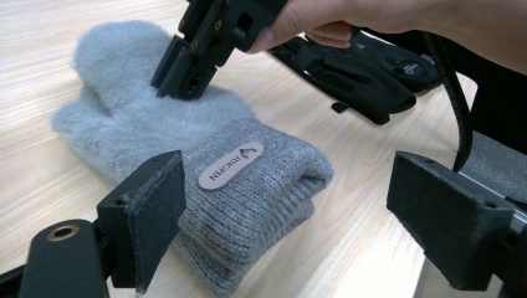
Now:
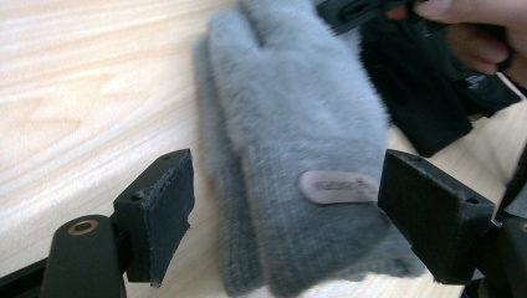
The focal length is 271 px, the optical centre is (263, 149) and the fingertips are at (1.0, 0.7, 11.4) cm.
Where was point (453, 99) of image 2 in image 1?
[393, 82]
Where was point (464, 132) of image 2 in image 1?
[406, 99]
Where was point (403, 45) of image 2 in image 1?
[342, 56]
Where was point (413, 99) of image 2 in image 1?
[359, 86]
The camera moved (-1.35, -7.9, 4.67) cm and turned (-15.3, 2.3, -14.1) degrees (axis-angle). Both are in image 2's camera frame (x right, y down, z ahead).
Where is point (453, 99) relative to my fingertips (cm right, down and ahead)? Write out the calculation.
Same point in image 1: (393, 82)
Lens distortion: small
Without the rotation = (393, 82) rotated by (15.3, -2.3, 14.1) degrees = (413, 38)
Shift in y = 38 - 99 = -61 px
Pixels from centre = 38 - 149 = -111 px
Depth = (focal length * move down - pixels from centre * move ahead) / shift = (271 * (-7.9) - (-111) * 4.67) / (-61) = (-2140.9 - (-518.37)) / (-61) = -1622.53 / (-61) = 26.6 cm
Right of the camera ≈ 18.8 cm
Down from the camera ≈ -4.9 cm
From the fingertips = (right, down, depth) - fingertips = (18.8, -4.9, 26.6) - (1.0, 0.7, 11.4) = (17.8, -5.6, 15.2) cm
If I closed now, would that point be between the fingertips? no
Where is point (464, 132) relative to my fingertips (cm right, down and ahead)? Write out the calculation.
Same point in image 1: (406, 99)
Lens distortion: small
Without the rotation = (406, 99) rotated by (15.3, -2.3, 14.1) degrees = (419, 60)
Shift in y = 60 - 132 = -72 px
Pixels from centre = 60 - 149 = -89 px
Depth = (focal length * move down - pixels from centre * move ahead) / shift = (271 * (-7.9) - (-89) * 4.67) / (-72) = (-2140.9 - (-415.63)) / (-72) = -1725.27 / (-72) = 24.0 cm
Right of the camera ≈ 18.0 cm
Down from the camera ≈ -1.5 cm
From the fingertips = (right, down, depth) - fingertips = (18.0, -1.5, 24.0) - (1.0, 0.7, 11.4) = (17.0, -2.2, 12.6) cm
If I closed now, would that point be between the fingertips? no
